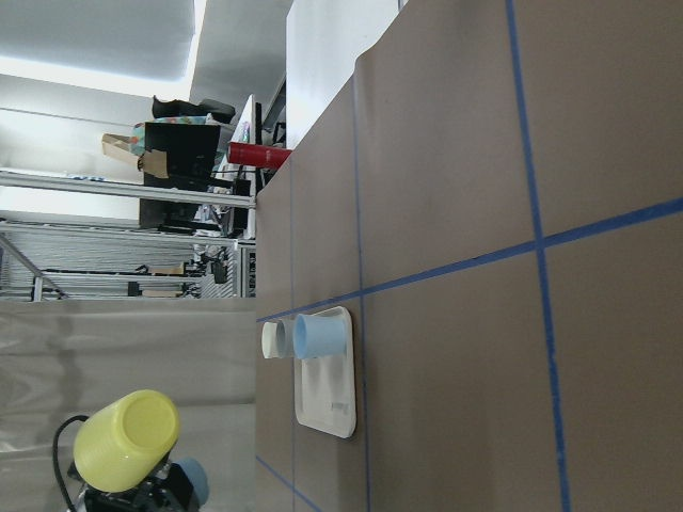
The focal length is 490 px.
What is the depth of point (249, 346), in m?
2.102
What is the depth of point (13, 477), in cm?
173.5
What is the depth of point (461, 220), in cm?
56.9
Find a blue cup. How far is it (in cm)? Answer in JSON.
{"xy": [321, 335], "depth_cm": 81.1}
